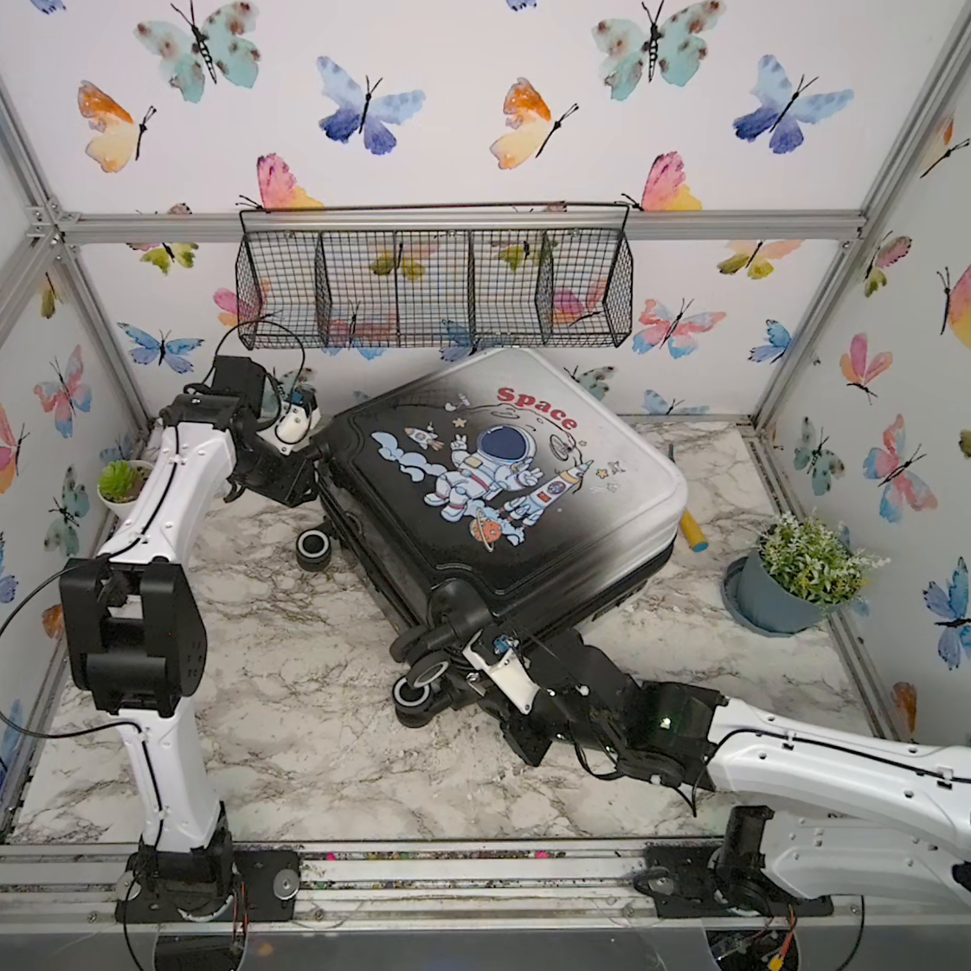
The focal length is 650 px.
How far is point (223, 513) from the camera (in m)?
1.09
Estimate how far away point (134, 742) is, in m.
0.56
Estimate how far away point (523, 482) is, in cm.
84.1
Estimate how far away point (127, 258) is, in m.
1.01
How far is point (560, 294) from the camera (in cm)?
102.1
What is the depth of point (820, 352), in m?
1.11
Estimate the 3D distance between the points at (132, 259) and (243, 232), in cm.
20.6
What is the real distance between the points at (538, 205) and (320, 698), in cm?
77.5
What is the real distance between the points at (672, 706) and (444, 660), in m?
0.24
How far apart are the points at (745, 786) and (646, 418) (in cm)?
83.7
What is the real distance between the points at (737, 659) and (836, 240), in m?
0.64
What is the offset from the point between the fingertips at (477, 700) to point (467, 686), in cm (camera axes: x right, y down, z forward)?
-1.2, -1.8, -0.4
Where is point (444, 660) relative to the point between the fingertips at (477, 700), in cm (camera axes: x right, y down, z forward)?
-4.1, -6.2, -5.5
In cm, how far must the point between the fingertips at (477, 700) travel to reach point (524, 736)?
10.5
